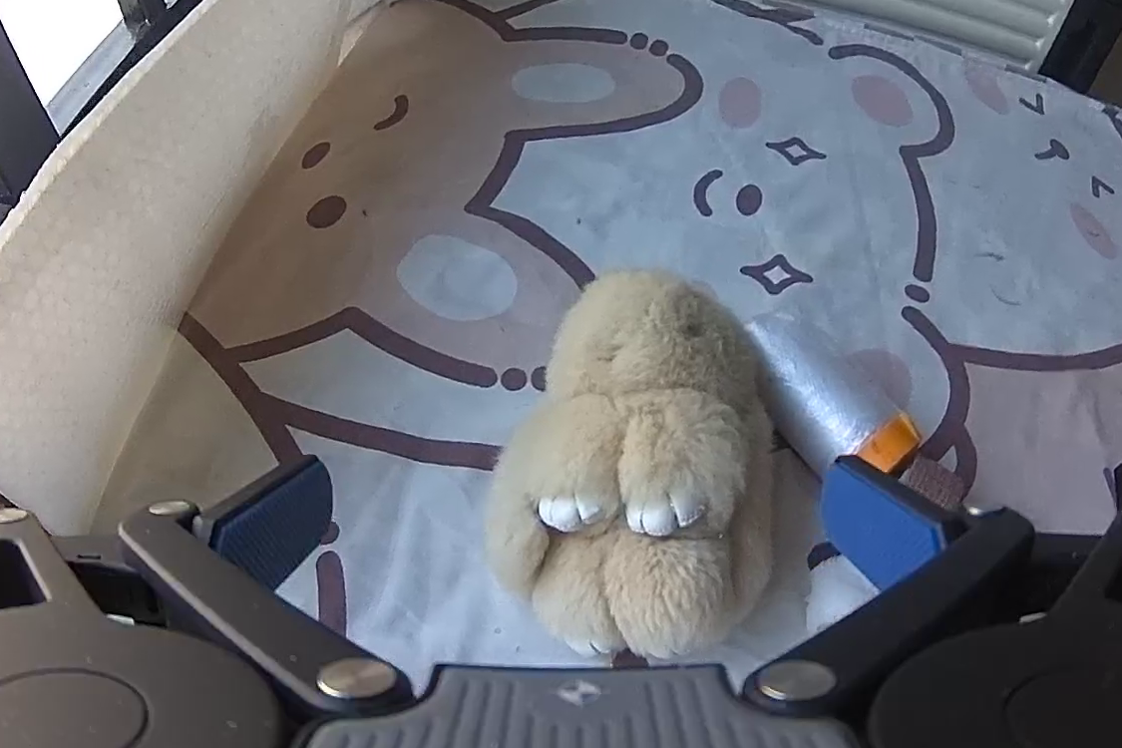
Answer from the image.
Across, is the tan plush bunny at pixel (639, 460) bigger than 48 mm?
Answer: yes
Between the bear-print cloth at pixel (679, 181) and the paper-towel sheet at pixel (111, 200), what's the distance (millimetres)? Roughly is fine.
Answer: approximately 299 mm
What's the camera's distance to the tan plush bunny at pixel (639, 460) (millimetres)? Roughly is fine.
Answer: approximately 246 mm
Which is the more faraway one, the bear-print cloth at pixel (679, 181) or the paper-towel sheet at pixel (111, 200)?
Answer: the bear-print cloth
